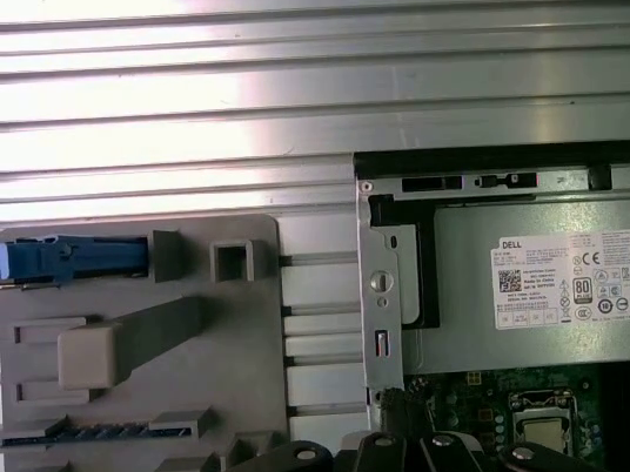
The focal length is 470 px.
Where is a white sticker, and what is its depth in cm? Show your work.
Position in the image: (557, 280)
Edge pixels: (570, 234), (576, 323)
Size in pixels = sqrt((576 - 570)^2 + (323 - 234)^2) = 89 px
True size: about 4.2 cm
Distance from the camera = focal length * true size / size in pixels = 470 * 4.2 / 89 = 22.2 cm
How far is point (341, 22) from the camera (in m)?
0.377
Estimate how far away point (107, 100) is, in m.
0.371
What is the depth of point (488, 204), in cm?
21.4
